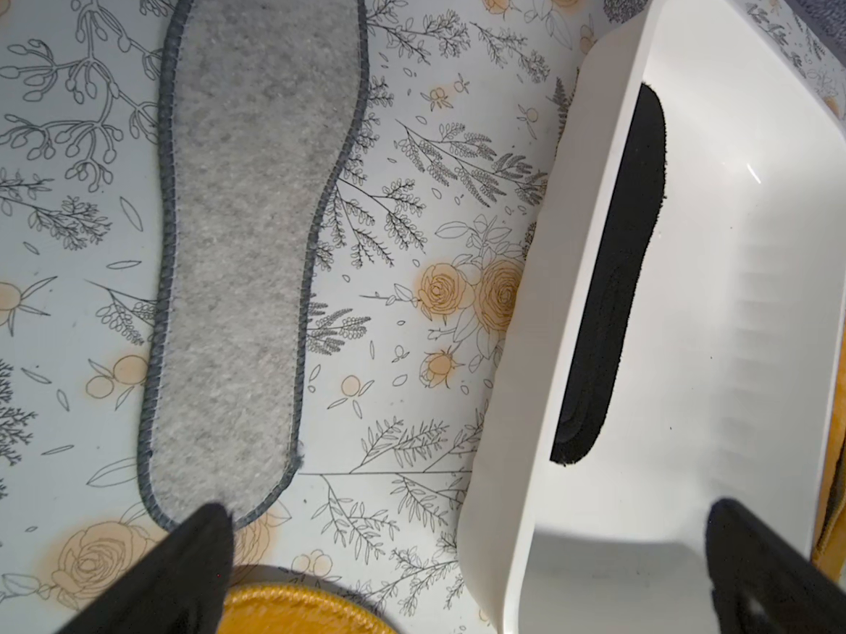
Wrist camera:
[request] When swapping the black insole at (x=637, y=199) and the grey felt insole at (x=264, y=96), which object travels toward the left of the frame: the black insole at (x=637, y=199) or the grey felt insole at (x=264, y=96)?
1: the grey felt insole
2: the black insole
[reply] 2: the black insole
[request] Facing the camera, which way do I nudge the black insole at (x=637, y=199) so it gets nearer the grey felt insole at (x=264, y=96), my right or left?
1: right
2: left
[reply] 1: right
